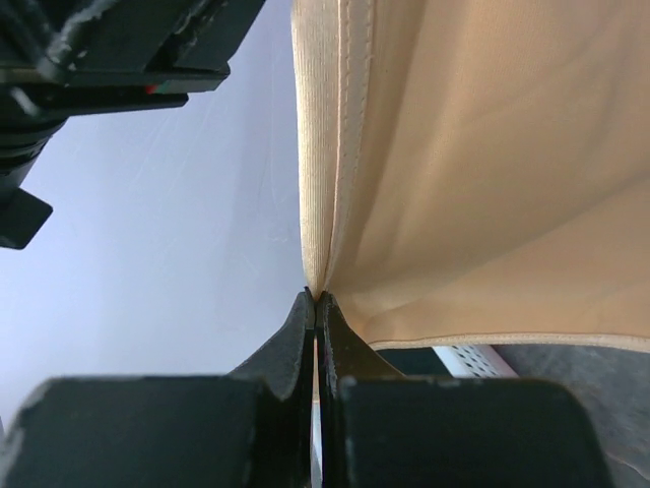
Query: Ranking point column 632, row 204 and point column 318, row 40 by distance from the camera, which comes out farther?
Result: point column 632, row 204
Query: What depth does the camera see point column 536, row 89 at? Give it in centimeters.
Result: approximately 12 cm
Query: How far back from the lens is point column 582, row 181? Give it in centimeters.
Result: approximately 13 cm
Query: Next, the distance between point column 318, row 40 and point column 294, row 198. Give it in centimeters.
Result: approximately 43 cm
